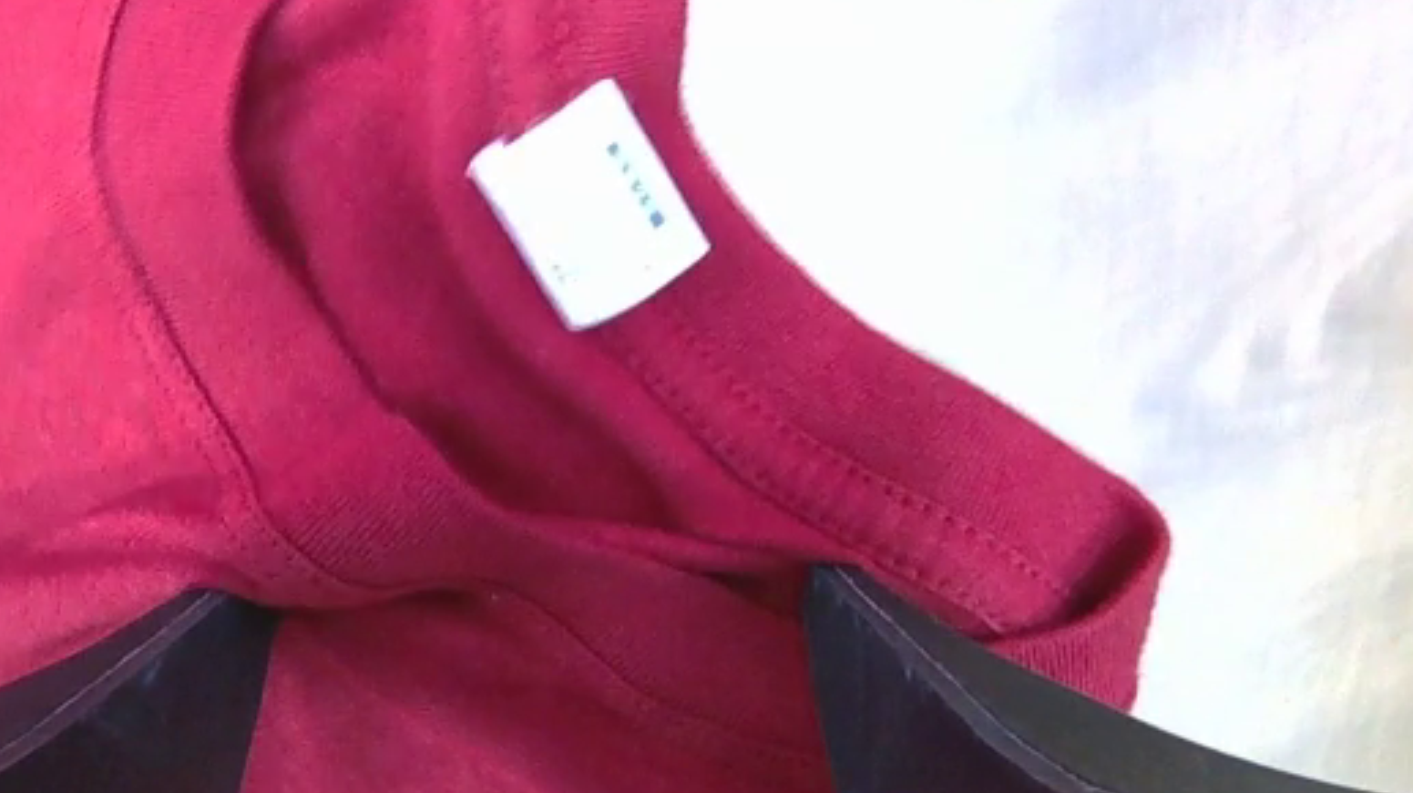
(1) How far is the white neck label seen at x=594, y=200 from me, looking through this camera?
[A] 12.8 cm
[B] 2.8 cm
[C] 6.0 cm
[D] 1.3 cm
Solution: [A] 12.8 cm
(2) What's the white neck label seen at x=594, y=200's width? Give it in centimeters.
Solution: 2.0 cm.
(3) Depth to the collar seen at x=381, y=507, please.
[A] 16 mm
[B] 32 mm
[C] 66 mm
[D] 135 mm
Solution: [D] 135 mm
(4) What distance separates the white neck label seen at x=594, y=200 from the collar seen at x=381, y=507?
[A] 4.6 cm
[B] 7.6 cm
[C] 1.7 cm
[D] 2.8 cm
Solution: [A] 4.6 cm
